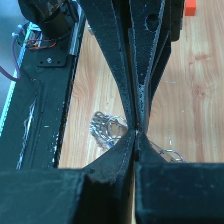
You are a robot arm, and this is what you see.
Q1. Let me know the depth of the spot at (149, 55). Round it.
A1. 12 cm

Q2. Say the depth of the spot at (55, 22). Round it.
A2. 46 cm

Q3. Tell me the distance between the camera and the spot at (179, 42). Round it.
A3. 45 cm

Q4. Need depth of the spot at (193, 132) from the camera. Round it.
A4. 37 cm

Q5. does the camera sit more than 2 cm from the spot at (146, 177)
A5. yep

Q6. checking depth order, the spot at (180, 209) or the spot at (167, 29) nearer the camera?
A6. the spot at (180, 209)

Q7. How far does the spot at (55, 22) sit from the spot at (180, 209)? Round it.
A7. 49 cm

